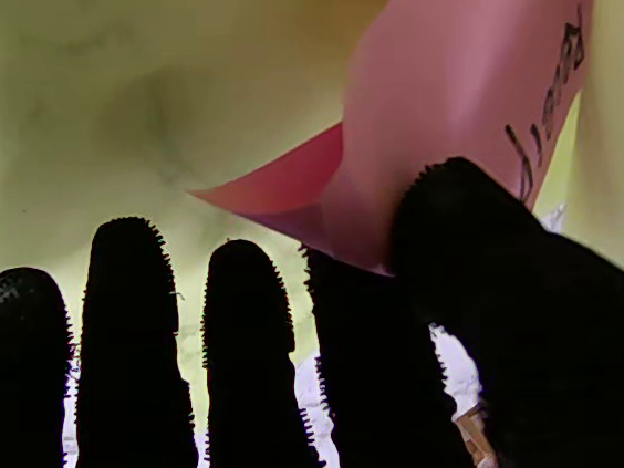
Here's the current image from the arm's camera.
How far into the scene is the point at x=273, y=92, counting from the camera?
157 millimeters

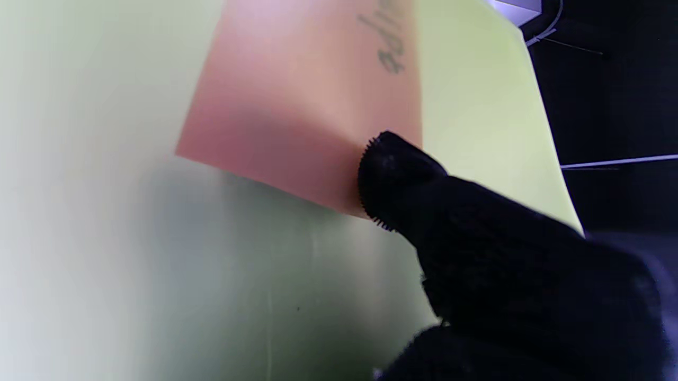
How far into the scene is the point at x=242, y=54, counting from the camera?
116 millimeters

